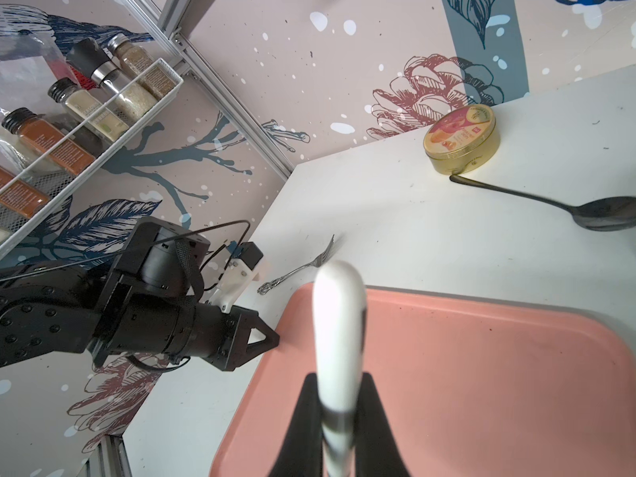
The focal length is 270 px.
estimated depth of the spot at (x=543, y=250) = 24.9 cm.
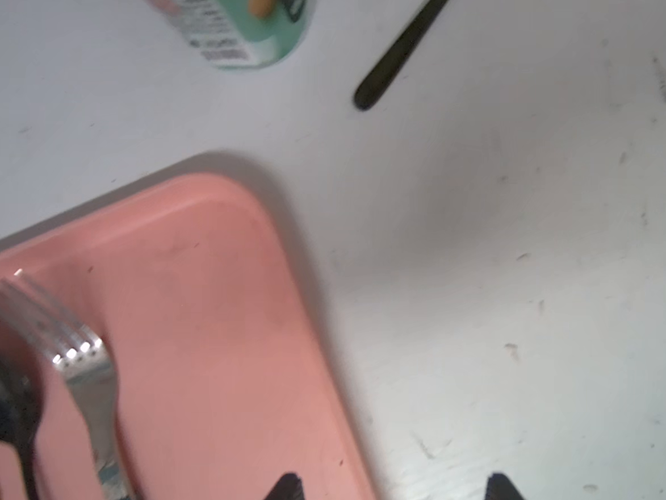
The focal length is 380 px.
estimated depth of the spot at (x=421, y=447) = 16.9 cm.
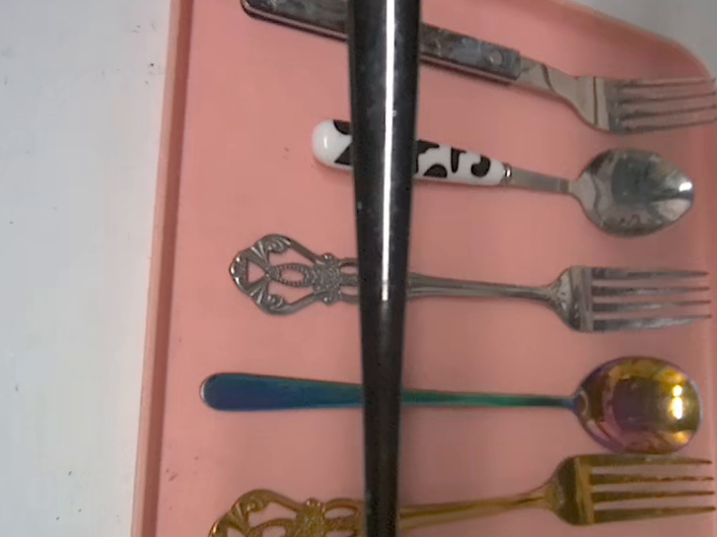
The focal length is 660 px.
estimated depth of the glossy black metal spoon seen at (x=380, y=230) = 9.9 cm.
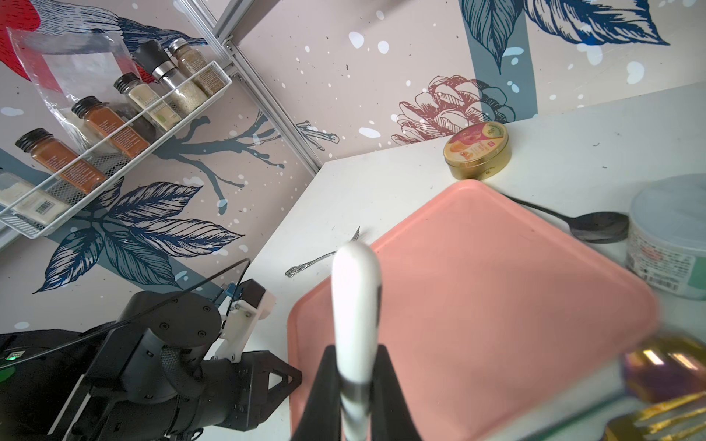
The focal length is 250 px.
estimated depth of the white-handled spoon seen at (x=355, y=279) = 6.2 cm.
